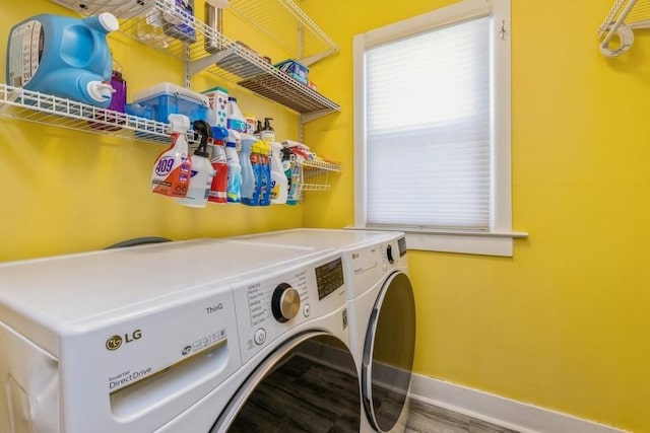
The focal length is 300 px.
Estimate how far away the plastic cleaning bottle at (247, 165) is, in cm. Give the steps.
Opposite edges: (247, 134), (247, 204)
Physical size ≈ 27.8 cm
Size in the image = 204 − 134 = 70 px
Depth = focal length × physical size ÷ size in the image = 300 × 27.8 ÷ 70 = 119.1 cm
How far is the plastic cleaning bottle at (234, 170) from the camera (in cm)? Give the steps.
Opposite edges: (232, 130), (235, 203)
Physical size ≈ 26.7 cm
Size in the image = √((235 − 232)² + (203 − 130)²) = 73 px
Depth = focal length × physical size ÷ size in the image = 300 × 26.7 ÷ 73 = 109.7 cm
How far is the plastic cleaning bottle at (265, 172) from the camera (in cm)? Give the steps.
Opposite edges: (266, 141), (265, 205)
Physical size ≈ 27.2 cm
Size in the image = √((266 − 265)² + (205 − 141)²) = 64 px
Depth = focal length × physical size ÷ size in the image = 300 × 27.2 ÷ 64 = 127.5 cm
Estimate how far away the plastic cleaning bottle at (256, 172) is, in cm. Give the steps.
Opposite edges: (256, 140), (256, 205)
Physical size ≈ 26.8 cm
Size in the image = 205 − 140 = 65 px
Depth = focal length × physical size ÷ size in the image = 300 × 26.8 ÷ 65 = 123.7 cm
